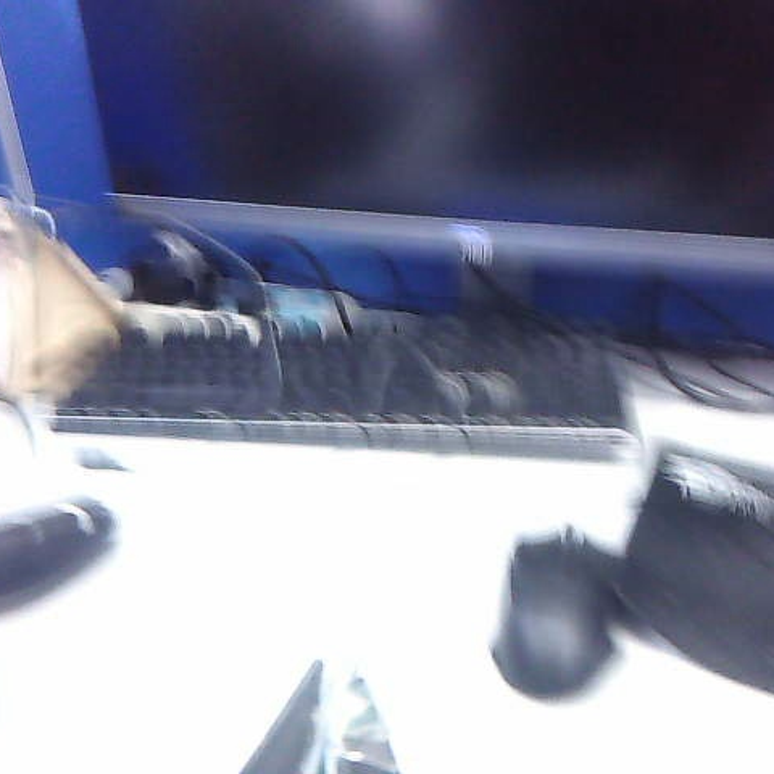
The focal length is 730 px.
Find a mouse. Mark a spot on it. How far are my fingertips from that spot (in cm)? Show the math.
Where the fingertips would meet: at (334, 670), depth: about 9.6 cm
Mouse: at (552, 644), depth: about 34.7 cm
Ahead = object depth - fingertip depth = 34.7 - 9.6 = 25.1 cm
Right of the fingertips: about 7.9 cm
Down from the fingertips: about 8.5 cm
Total distance = sqrt(ahead^2 + right^2 + down^2) = sqrt(25.1^2 + 7.9^2 + 8.5^2) = 27.7 cm
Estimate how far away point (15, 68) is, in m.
0.738
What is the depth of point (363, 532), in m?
0.455
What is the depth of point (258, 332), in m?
0.616
